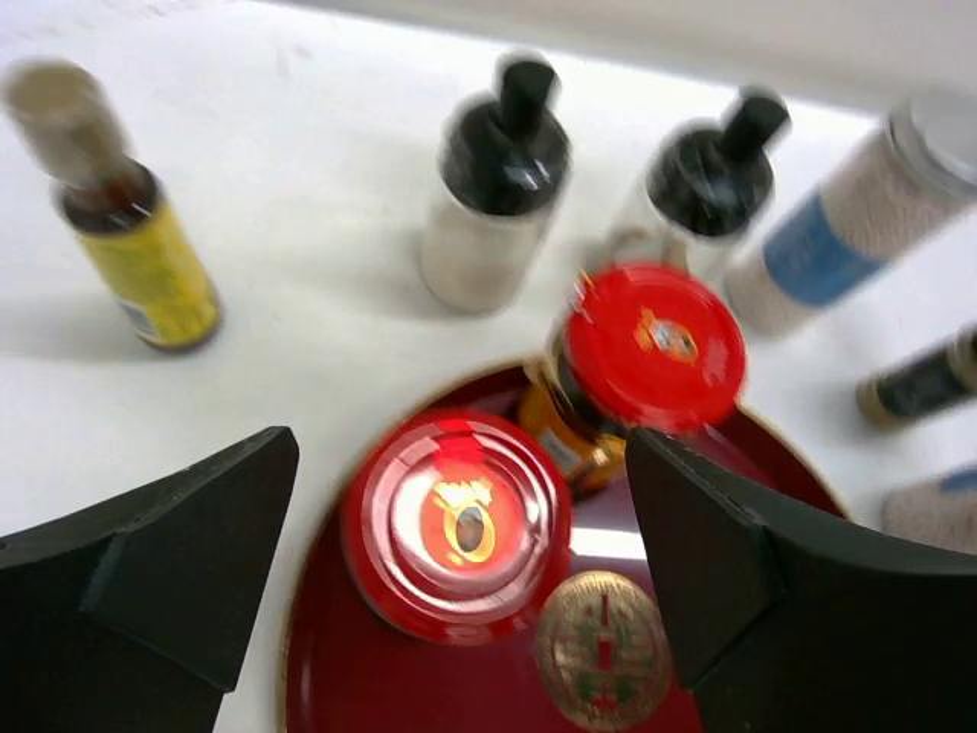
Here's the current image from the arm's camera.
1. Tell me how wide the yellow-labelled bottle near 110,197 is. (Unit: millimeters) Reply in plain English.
For the yellow-labelled bottle near 110,197, the width is 35 mm.
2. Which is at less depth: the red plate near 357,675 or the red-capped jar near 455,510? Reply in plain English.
Of the red plate near 357,675 and the red-capped jar near 455,510, nearest the camera position is the red-capped jar.
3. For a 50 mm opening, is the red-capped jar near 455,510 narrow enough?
no
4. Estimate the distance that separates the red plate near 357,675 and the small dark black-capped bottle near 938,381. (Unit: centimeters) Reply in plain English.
Measured point to point, the red plate near 357,675 and the small dark black-capped bottle near 938,381 are 34.6 cm apart.
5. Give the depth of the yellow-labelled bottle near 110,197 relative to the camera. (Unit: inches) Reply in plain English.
The camera sees the yellow-labelled bottle near 110,197 at a depth of 8.4 in.
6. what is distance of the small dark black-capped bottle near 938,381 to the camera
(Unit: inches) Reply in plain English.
In camera coordinates, the small dark black-capped bottle near 938,381 has a depth of 13.0 in.
